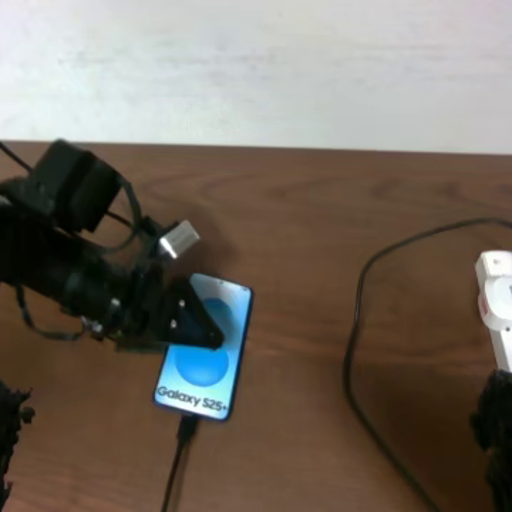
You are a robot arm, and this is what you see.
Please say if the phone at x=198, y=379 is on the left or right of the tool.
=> left
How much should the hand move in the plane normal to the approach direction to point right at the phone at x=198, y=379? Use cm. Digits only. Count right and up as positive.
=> [-3.9, -23.4]
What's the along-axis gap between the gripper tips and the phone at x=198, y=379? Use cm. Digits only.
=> 29.5
